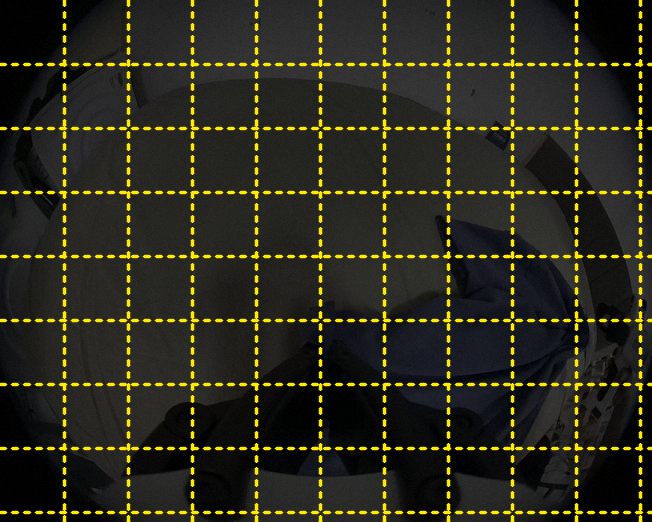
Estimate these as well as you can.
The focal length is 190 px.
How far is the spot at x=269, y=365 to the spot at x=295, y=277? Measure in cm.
7.4
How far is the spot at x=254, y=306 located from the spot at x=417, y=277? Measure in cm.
15.2
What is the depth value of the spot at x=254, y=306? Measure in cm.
14.5
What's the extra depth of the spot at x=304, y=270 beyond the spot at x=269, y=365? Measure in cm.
3.5
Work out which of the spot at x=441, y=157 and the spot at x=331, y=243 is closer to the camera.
spot at x=331, y=243
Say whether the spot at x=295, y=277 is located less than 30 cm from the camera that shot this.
yes
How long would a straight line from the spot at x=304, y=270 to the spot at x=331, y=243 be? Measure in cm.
3.7
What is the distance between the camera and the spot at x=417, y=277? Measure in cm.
17.7
